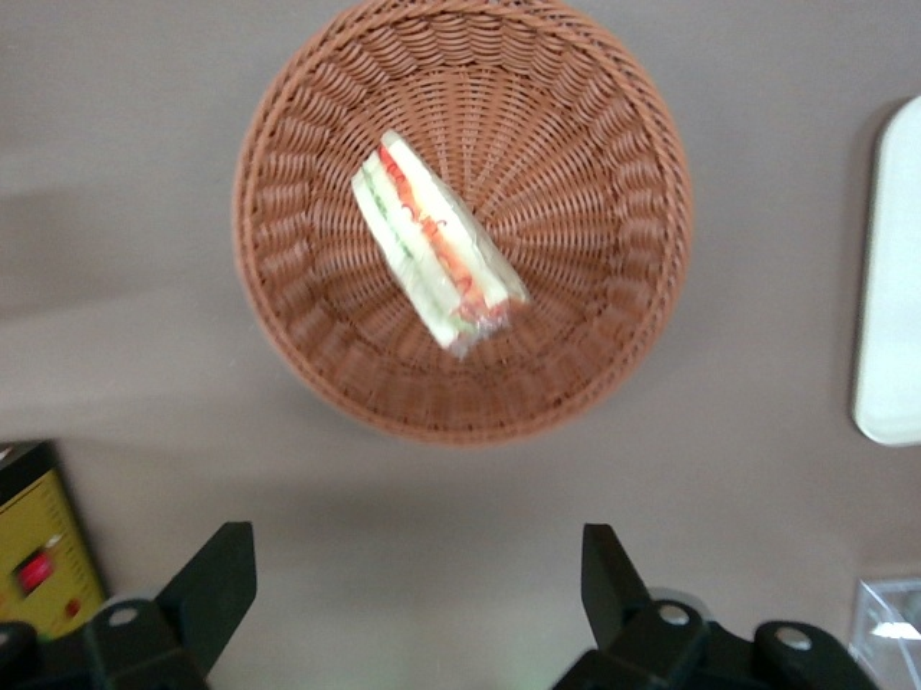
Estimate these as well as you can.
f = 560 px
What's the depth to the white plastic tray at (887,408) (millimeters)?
451 millimetres.

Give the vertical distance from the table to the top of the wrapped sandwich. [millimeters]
131 millimetres.

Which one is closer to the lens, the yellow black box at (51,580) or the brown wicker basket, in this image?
The brown wicker basket.

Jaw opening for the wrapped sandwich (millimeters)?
56 millimetres.

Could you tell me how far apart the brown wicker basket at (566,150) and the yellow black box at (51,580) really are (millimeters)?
524 millimetres.

